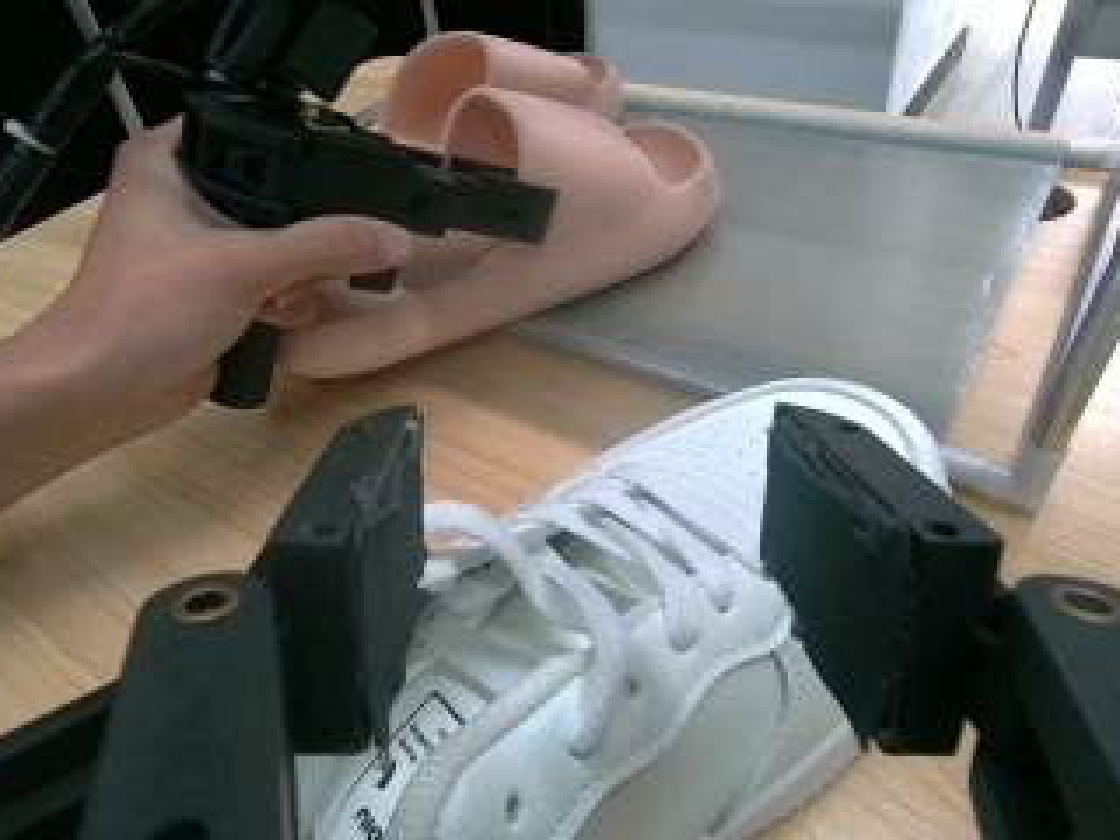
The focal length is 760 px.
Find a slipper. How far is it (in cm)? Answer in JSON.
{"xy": [456, 61], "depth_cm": 43.6}
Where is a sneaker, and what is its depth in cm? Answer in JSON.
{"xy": [617, 708], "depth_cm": 12.3}
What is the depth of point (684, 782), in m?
0.139
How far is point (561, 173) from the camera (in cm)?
32.4
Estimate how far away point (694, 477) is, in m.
0.186
